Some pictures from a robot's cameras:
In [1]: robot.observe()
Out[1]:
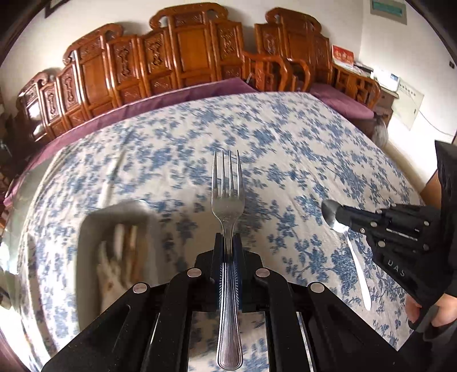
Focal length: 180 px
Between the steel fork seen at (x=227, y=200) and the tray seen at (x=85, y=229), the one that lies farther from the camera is the tray.
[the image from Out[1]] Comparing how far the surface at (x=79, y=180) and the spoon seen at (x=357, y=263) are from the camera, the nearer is the spoon seen at (x=357, y=263).
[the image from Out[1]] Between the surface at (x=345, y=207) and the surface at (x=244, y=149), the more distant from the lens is the surface at (x=244, y=149).
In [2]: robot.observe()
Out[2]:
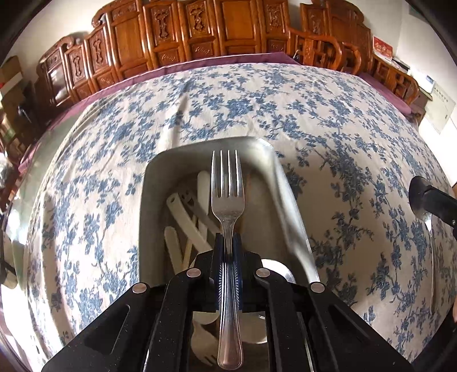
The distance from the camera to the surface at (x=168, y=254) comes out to 16 cm.
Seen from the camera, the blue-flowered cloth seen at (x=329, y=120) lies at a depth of 27 cm.
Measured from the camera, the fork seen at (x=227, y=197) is 15 cm away.
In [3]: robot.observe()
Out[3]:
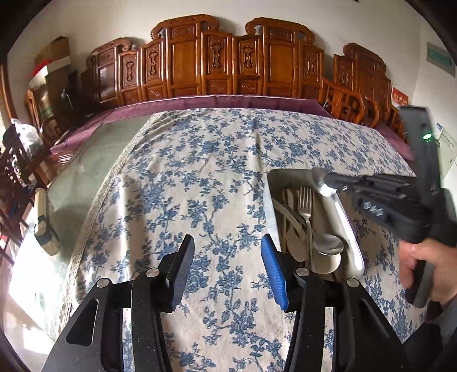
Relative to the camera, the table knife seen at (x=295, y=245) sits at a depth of 23 cm.
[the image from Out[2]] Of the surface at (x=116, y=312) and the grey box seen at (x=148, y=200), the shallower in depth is the surface at (x=116, y=312).
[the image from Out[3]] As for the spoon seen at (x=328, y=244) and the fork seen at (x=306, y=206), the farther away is the fork.
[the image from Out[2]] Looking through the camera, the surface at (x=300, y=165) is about 21 cm away.
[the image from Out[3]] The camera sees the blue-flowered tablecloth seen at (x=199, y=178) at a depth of 36 cm.
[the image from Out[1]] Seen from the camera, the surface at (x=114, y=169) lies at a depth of 33 cm.
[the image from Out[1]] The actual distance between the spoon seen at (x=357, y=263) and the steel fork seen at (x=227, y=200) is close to 22 cm.
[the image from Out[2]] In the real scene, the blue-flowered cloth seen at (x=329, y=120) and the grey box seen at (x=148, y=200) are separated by 32 cm, point to point.
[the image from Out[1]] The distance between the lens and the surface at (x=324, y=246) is 21 cm.
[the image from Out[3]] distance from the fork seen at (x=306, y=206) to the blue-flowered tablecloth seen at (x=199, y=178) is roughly 22 cm
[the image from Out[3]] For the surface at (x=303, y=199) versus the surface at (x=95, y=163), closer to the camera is the surface at (x=303, y=199).
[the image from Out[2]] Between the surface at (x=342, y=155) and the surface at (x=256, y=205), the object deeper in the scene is the surface at (x=342, y=155).
